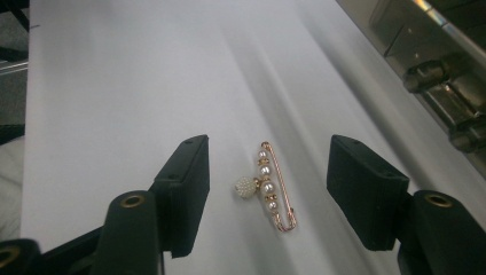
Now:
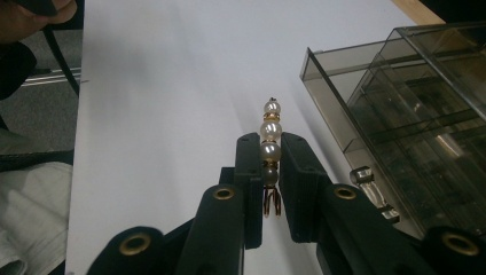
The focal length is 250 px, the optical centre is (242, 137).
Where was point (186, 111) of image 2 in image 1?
[165, 49]
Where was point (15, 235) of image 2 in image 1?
out of view
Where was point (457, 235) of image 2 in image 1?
on the gripper
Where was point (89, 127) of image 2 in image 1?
[44, 79]
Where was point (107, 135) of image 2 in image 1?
[67, 87]
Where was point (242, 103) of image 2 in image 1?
[236, 33]
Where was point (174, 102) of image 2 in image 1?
[150, 40]
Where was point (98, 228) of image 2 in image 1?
[59, 200]
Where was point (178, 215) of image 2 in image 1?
hidden
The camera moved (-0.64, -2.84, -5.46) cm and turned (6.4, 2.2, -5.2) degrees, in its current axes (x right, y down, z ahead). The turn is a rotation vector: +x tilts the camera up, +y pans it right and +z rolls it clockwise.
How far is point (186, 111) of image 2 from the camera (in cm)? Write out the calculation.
In image 1: (165, 49)
Lens distortion: small
With the camera's turn undone = (165, 49) rotated by (-6.4, -2.2, 5.2) degrees = (164, 72)
Disparity in y = 72 − 111 = -39 px
Pixels from centre = 72 − 137 = -65 px
Depth = (focal length × move down − pixels from centre × move ahead) / disparity = (250 × (-2.84) − (-65) × (-5.46)) / (-39) = (-710 − 354.9) / (-39) = -1064.9 / (-39) = 27.3 cm
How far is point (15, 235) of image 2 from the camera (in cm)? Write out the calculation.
In image 1: out of view, so can't triangulate
Depth by eye ≈ 24.7 cm
